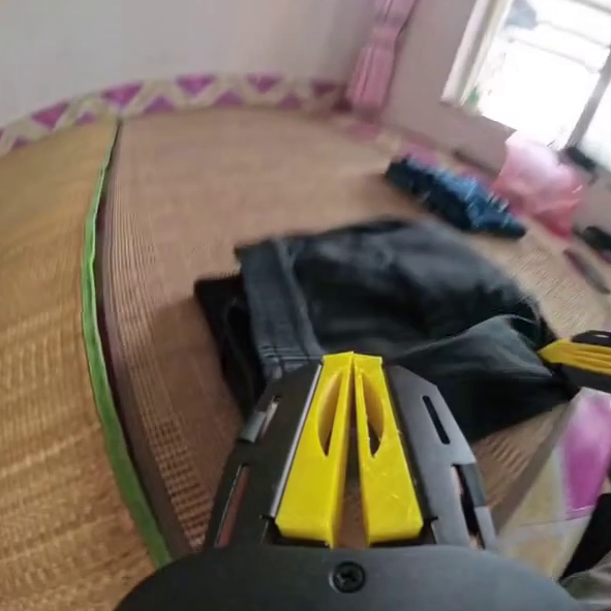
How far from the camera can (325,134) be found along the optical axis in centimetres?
132.7

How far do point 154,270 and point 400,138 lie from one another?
180.0cm

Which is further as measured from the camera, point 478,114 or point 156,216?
point 478,114

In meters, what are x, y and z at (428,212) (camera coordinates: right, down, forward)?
(0.315, -0.257, 0.718)

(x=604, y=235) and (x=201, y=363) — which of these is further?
(x=604, y=235)

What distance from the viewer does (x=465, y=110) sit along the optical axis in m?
1.506

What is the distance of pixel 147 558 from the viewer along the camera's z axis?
161 millimetres

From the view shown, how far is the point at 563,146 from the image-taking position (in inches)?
44.60

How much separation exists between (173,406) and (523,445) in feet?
1.325

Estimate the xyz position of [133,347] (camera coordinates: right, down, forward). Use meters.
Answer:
(-0.201, 0.041, 0.312)

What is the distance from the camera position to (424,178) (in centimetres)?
74.2

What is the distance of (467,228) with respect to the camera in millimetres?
645

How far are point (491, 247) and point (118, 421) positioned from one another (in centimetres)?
80.2

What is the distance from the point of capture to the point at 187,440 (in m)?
0.244

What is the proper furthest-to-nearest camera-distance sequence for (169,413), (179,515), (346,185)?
1. (346,185)
2. (169,413)
3. (179,515)

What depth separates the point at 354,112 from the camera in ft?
7.093

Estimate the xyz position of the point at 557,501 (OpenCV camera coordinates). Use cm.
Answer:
(29.8, 22.8, 20.7)

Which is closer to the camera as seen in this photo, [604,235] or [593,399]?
[593,399]

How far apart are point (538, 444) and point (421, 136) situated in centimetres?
214.4

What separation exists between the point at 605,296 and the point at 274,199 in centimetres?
106.1

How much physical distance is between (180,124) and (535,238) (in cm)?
163.6

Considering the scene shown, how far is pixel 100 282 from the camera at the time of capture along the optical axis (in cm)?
38.4

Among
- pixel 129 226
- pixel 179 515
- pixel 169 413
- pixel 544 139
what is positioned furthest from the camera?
pixel 544 139
